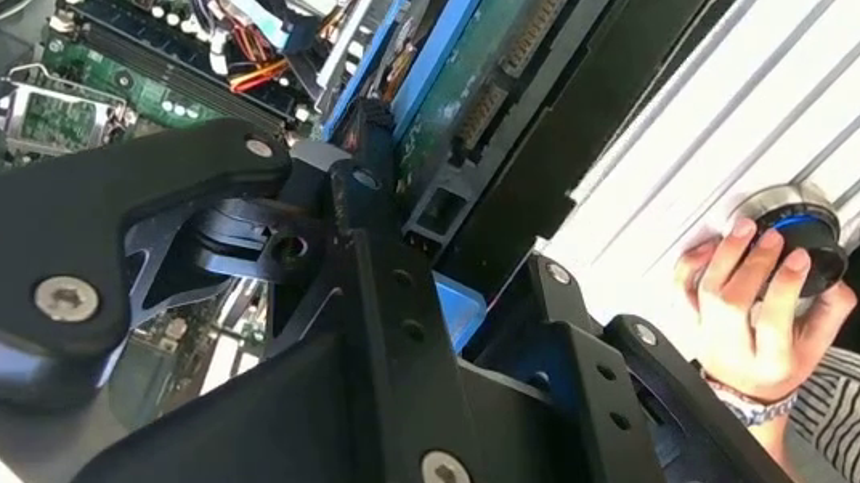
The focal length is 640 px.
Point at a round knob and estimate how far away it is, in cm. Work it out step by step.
Position in the image: (796, 212)
Endpoints: (767, 191), (840, 279)
Span in the image = sqrt((840 - 767)^2 + (279 - 191)^2) = 114 px
Real span: about 7.2 cm
Distance = focal length * real span / span in the image = 640 * 7.2 / 114 = 40.4 cm
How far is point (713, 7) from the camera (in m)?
0.10
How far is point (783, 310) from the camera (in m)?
0.41
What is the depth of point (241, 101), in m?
0.39
